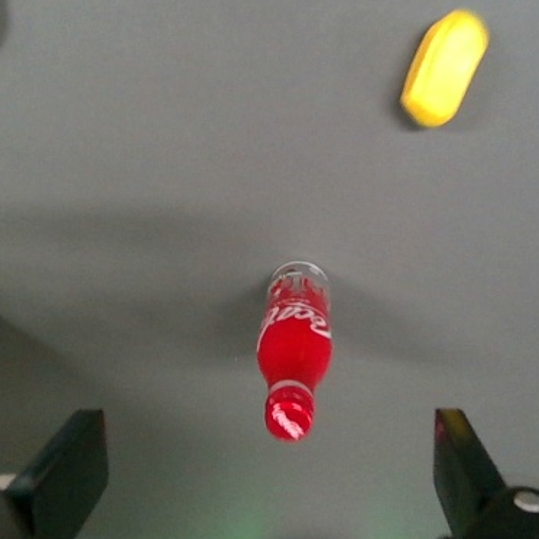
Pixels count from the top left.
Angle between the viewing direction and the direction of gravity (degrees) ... 22
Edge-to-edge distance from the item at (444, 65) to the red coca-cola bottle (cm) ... 14.2
